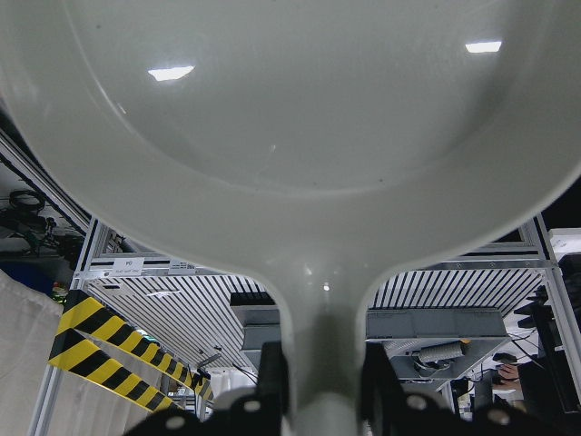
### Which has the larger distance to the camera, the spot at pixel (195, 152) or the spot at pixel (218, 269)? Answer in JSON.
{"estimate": "spot at pixel (195, 152)"}

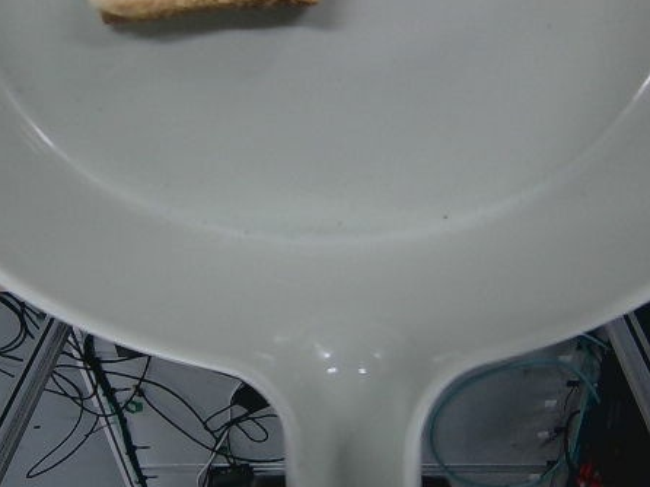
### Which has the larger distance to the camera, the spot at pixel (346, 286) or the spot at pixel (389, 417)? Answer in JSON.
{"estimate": "spot at pixel (346, 286)"}

